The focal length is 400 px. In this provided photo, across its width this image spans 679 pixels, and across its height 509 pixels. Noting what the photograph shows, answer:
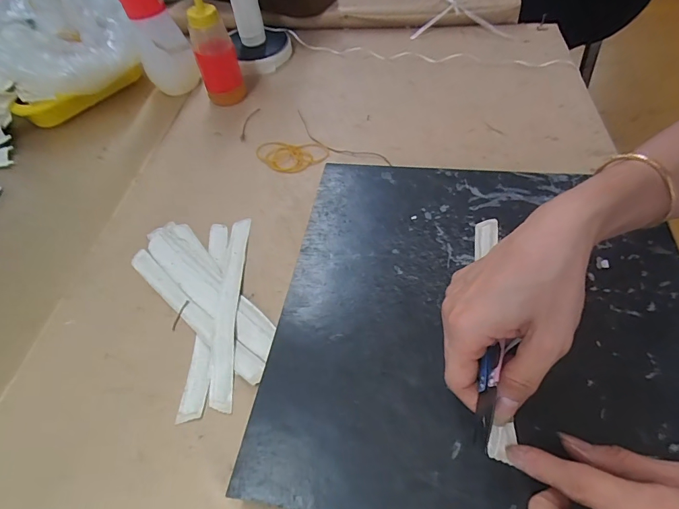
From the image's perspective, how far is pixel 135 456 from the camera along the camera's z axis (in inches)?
11.04

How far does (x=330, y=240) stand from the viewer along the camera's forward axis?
0.357m

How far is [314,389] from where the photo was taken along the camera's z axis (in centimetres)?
28.0

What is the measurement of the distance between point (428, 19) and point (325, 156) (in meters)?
0.331

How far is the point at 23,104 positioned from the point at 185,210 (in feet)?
0.983

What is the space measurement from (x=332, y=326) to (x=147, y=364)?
0.503 ft

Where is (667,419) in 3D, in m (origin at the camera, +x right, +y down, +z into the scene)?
(0.203, 0.102, 0.248)

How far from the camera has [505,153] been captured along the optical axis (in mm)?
442

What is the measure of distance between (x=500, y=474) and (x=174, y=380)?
23.9 cm

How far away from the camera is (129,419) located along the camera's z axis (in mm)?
296

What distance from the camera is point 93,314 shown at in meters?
0.354

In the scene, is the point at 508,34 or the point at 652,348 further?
the point at 508,34

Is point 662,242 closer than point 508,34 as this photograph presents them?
Yes

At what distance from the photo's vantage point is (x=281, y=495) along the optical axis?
24.0 cm

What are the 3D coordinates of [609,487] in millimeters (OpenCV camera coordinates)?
(130, 112, 192)

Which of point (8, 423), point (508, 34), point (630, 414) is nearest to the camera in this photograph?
point (630, 414)

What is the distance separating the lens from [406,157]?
17.67 inches

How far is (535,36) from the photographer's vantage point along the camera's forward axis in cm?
58.8

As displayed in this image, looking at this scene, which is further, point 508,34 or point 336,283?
point 508,34

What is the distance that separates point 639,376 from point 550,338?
0.331 feet

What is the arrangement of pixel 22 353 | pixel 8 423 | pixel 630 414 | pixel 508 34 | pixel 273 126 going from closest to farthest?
pixel 630 414 → pixel 8 423 → pixel 22 353 → pixel 273 126 → pixel 508 34

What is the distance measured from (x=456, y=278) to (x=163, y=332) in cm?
24.3

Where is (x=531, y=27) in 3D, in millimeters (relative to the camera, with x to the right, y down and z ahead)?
(287, -339, 599)
